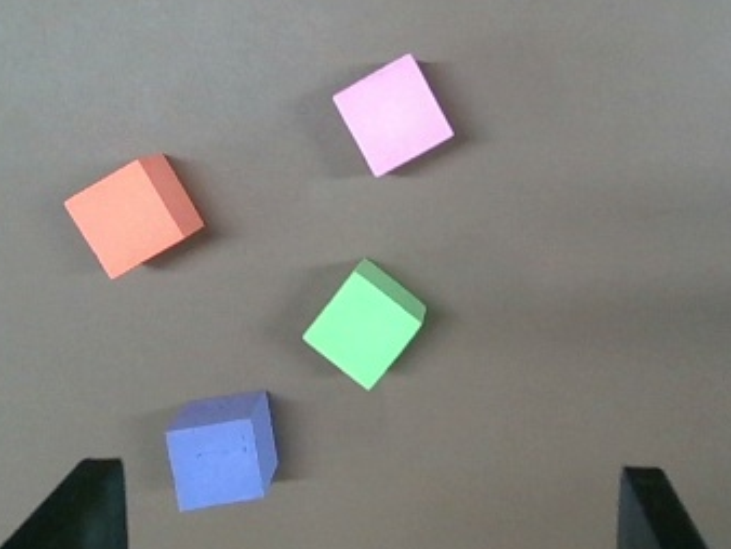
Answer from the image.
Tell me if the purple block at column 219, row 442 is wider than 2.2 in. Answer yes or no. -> yes
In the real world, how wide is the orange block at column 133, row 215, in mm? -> about 75 mm
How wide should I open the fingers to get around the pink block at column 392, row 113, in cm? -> about 6.0 cm
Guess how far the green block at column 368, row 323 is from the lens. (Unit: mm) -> about 578 mm
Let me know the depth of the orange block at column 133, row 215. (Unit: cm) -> about 57.0 cm
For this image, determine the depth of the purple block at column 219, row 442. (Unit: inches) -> about 23.1 in
